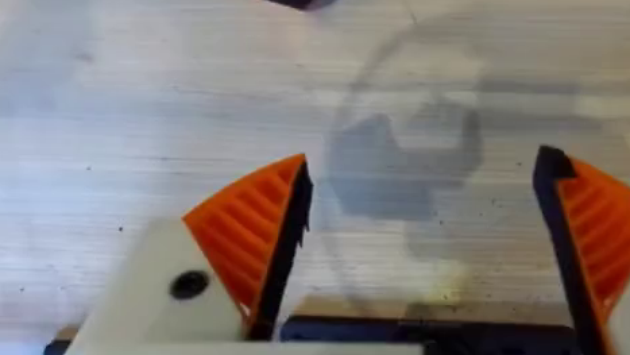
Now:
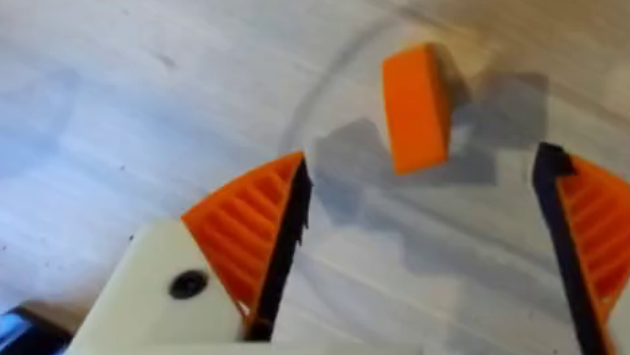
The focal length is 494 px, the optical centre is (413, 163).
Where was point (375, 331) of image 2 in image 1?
[360, 219]
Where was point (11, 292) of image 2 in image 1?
[43, 328]
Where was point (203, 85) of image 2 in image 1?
[126, 65]
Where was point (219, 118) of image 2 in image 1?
[150, 87]
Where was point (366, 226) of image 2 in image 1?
[308, 125]
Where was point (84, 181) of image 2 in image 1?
[64, 195]
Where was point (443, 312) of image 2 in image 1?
[408, 173]
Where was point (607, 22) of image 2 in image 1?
out of view
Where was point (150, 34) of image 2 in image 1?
[67, 42]
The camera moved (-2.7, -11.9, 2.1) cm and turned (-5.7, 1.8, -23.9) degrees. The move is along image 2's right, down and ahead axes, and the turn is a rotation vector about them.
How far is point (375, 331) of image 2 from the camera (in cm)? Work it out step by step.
Same point in image 1: (360, 219)
Lens distortion: small
Corrected for the turn = (360, 219) rotated by (5.7, -1.8, 23.9) degrees = (337, 142)
Parallax in y = 142 - 331 = -189 px
Pixels from centre = 142 - 163 = -21 px
Depth = (focal length · move down - pixels from centre · move ahead) / parallax = (494 · (-11.9) - (-21) · 2.1) / (-189) = (-5878.6 - (-44.1)) / (-189) = -5834.5 / (-189) = 30.9 cm
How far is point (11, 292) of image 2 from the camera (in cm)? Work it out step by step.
Same point in image 1: (43, 328)
Lens distortion: small
Corrected for the turn = (43, 328) rotated by (5.7, -1.8, 23.9) degrees = (-3, 112)
Parallax in y = 112 - 292 = -180 px
Pixels from centre = 112 - 163 = -51 px
Depth = (focal length · move down - pixels from centre · move ahead) / parallax = (494 · (-11.9) - (-51) · 2.1) / (-180) = (-5878.6 - (-107.1)) / (-180) = -5771.5 / (-180) = 32.1 cm
